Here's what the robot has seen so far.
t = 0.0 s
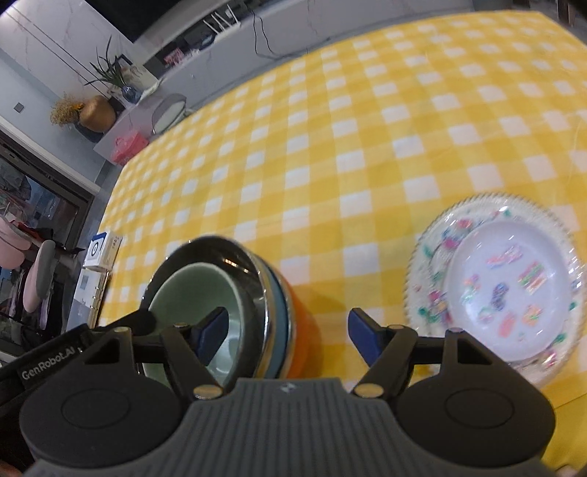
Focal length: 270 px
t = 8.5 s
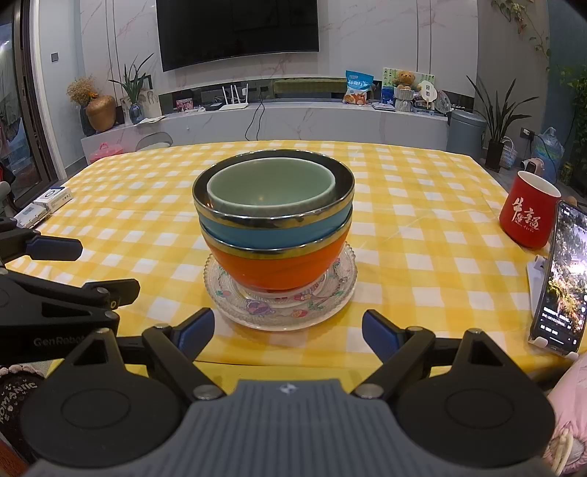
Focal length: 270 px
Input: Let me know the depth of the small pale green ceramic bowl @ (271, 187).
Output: 22.4 cm.
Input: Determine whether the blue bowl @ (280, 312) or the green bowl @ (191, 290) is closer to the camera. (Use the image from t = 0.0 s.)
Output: The blue bowl.
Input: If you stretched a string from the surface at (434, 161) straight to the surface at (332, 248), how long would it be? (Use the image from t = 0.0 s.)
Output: 13.0 cm.
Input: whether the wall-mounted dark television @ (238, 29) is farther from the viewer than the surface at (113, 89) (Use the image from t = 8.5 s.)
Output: No.
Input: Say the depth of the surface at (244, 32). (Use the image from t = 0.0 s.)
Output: 121.9 cm.
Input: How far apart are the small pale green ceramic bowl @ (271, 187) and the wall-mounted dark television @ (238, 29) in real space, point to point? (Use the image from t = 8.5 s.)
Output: 191.8 cm.
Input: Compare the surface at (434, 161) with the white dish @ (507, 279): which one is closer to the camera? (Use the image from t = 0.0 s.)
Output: The white dish @ (507, 279).
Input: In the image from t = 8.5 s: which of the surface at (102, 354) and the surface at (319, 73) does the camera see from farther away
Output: The surface at (319, 73).
